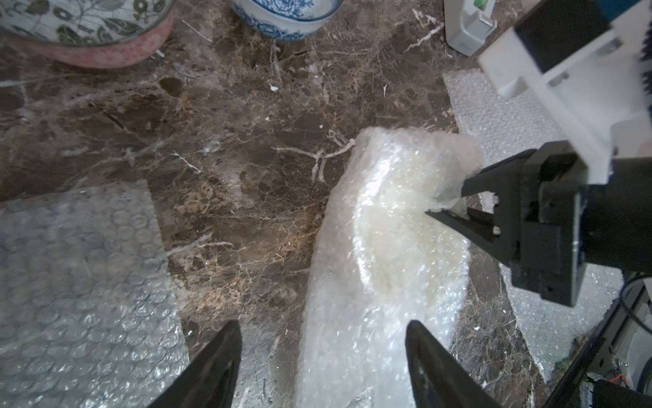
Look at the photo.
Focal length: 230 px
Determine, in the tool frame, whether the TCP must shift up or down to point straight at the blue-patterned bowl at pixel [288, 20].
up
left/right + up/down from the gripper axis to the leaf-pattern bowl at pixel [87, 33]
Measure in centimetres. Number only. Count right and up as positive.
[-17, 12]
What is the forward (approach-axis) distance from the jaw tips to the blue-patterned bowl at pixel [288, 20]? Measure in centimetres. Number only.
15
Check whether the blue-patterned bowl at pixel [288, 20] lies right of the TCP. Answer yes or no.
No
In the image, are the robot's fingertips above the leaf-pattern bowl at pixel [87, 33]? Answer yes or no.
No
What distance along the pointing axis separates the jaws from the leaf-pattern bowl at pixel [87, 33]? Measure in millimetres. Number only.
137
